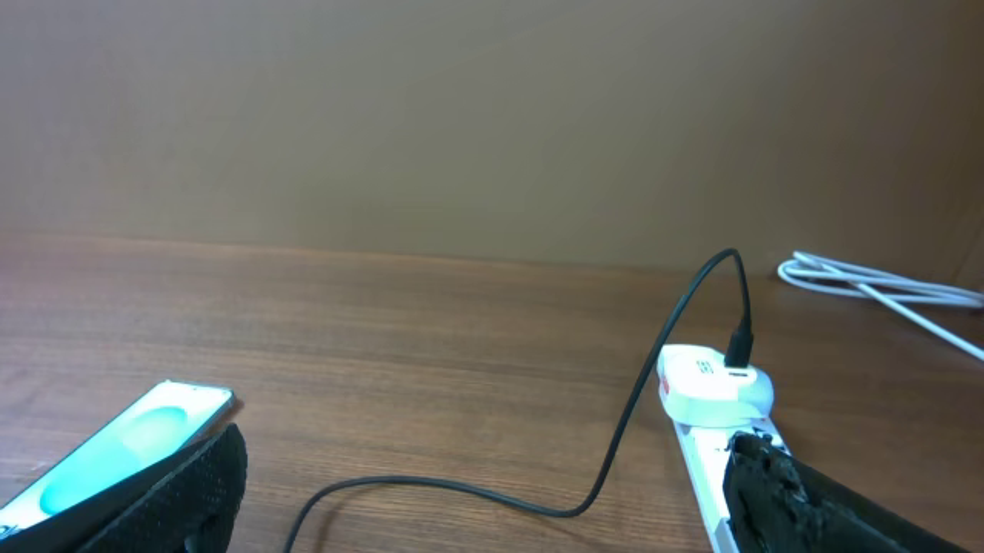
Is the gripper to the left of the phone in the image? no
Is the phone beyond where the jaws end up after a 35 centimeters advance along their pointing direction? no
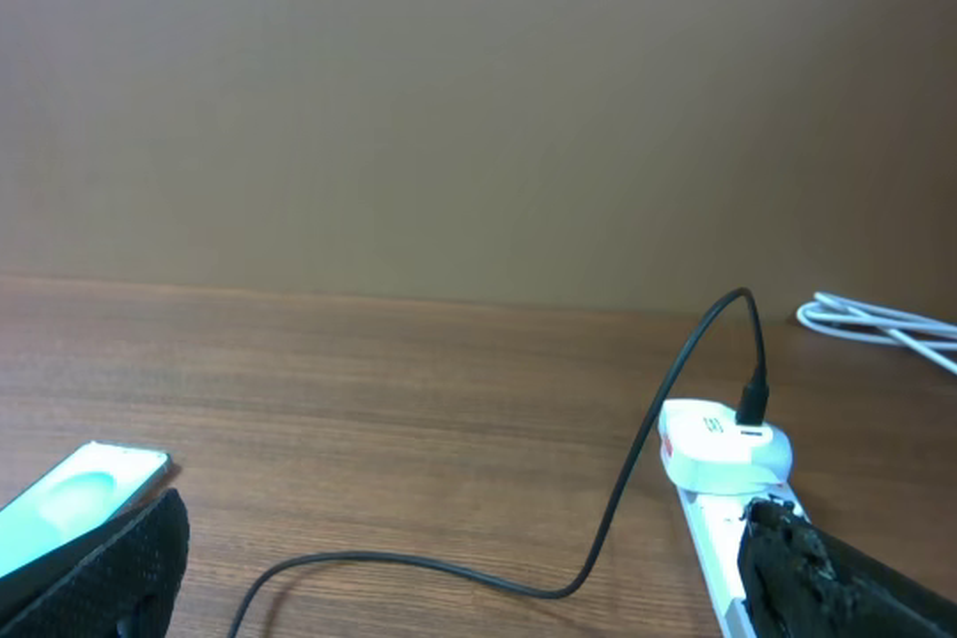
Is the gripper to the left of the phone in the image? no
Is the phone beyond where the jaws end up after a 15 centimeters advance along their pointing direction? yes
